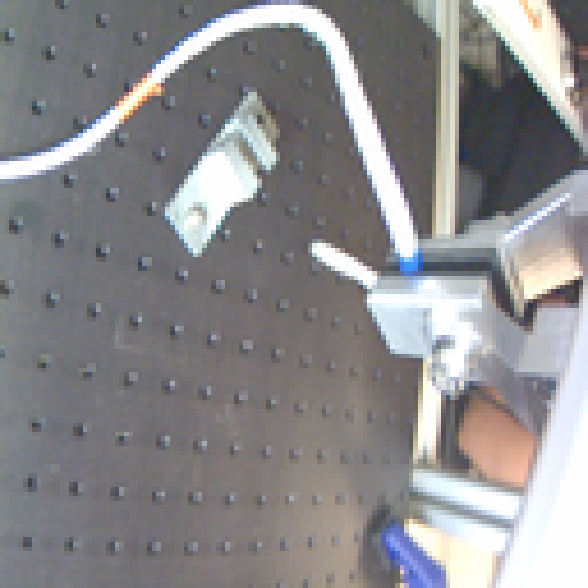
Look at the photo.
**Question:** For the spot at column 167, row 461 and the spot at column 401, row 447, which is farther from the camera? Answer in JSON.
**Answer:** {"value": "spot at column 401, row 447"}

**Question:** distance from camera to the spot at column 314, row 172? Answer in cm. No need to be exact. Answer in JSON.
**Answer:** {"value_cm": 35}

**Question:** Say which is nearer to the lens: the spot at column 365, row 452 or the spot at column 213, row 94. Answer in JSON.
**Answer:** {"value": "spot at column 213, row 94"}

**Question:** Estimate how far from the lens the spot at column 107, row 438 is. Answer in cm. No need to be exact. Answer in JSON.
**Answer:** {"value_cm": 25}

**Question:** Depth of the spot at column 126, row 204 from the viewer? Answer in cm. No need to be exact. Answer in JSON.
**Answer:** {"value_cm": 26}

